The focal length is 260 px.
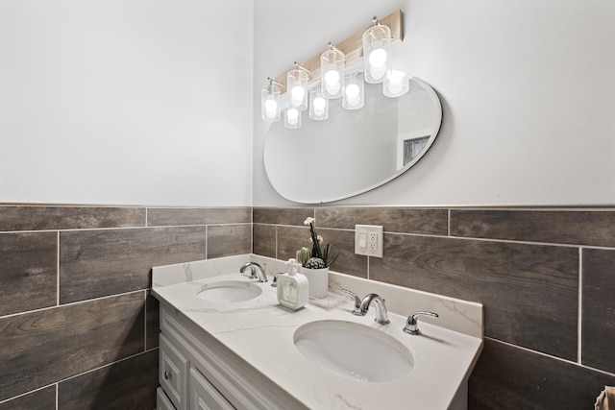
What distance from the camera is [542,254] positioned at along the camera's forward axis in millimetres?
650

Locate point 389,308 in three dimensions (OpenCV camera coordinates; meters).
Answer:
(0.29, 0.37, 0.91)

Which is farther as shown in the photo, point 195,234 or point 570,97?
point 195,234

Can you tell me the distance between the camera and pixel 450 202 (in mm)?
807

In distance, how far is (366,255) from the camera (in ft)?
3.26

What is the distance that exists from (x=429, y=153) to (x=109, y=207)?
1235 mm

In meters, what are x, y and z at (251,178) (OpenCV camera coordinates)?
(-0.34, -0.16, 1.54)

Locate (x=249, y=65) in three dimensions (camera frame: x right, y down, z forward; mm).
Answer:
(-349, -836, 1540)

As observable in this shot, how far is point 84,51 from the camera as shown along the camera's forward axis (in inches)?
38.8

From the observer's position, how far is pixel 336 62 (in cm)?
106

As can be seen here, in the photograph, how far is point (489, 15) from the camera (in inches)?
29.3

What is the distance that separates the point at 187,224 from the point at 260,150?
22.4 inches

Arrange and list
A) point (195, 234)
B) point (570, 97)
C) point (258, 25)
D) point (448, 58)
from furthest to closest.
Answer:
1. point (258, 25)
2. point (195, 234)
3. point (448, 58)
4. point (570, 97)

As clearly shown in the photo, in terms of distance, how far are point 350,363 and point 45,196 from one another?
3.92 feet

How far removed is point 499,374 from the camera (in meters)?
0.70

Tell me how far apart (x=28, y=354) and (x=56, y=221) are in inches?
18.1

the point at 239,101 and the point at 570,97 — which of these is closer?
the point at 570,97

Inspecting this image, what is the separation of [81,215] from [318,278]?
3.07 ft

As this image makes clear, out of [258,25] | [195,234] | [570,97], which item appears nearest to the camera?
[570,97]

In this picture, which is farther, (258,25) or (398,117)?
(258,25)

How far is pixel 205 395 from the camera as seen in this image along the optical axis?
791 millimetres

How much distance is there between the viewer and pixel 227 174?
143cm

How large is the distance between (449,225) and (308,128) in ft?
2.57
